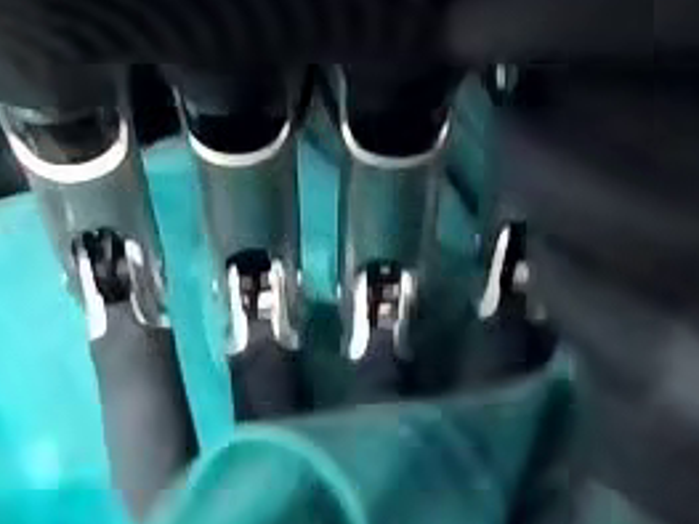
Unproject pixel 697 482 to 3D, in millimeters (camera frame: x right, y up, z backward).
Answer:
(27, -17, -63)

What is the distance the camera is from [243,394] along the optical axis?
129mm

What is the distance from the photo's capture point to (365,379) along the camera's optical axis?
0.441 feet

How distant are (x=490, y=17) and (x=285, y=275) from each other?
8.3 centimetres

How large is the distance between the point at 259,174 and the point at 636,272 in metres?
0.08

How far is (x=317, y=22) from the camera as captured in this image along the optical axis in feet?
0.28

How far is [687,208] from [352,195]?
0.08 meters

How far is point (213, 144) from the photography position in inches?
4.34

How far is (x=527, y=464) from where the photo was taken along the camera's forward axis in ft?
0.33

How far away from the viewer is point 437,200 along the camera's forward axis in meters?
0.13

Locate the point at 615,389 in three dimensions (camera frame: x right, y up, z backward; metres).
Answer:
(0.020, -0.010, -0.062)

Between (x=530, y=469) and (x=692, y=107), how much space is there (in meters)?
0.06

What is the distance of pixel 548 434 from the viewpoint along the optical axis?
98 millimetres

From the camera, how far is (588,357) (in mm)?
65

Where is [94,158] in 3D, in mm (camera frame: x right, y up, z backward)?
(-33, 13, -111)

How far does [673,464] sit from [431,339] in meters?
0.07

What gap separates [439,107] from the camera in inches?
4.20
